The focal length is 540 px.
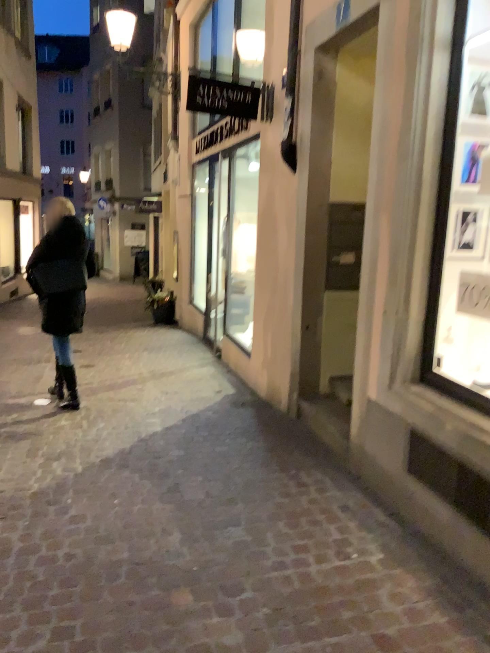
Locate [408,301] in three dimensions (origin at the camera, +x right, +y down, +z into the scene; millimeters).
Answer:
(844, -94, 2779)

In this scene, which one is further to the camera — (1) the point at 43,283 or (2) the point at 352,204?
(1) the point at 43,283

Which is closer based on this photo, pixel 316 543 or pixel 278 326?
pixel 316 543

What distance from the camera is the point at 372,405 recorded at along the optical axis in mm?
3133

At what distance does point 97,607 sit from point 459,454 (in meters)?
1.61

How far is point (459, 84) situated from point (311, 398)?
8.29ft

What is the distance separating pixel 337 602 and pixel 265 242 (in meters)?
3.24

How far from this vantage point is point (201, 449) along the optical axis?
3.54 metres

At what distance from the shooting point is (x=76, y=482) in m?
3.06

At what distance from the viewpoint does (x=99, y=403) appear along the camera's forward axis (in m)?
4.53

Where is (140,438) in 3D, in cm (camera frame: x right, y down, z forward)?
(-71, 82, 372)

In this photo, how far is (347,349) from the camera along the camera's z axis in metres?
4.20

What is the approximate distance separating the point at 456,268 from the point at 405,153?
651mm

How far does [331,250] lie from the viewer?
4.12 m

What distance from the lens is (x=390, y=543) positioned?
8.00 feet

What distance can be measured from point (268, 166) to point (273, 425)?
7.18 feet

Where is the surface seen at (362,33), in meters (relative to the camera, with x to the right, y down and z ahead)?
(0.78, -1.89, 3.57)

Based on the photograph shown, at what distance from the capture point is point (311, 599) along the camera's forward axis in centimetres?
207

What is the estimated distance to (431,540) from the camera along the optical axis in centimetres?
246

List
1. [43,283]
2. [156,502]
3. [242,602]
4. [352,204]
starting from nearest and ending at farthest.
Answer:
[242,602] → [156,502] → [352,204] → [43,283]

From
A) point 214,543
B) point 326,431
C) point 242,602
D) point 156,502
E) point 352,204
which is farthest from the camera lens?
point 352,204

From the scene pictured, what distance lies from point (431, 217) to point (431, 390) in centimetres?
85

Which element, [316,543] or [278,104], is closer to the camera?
[316,543]
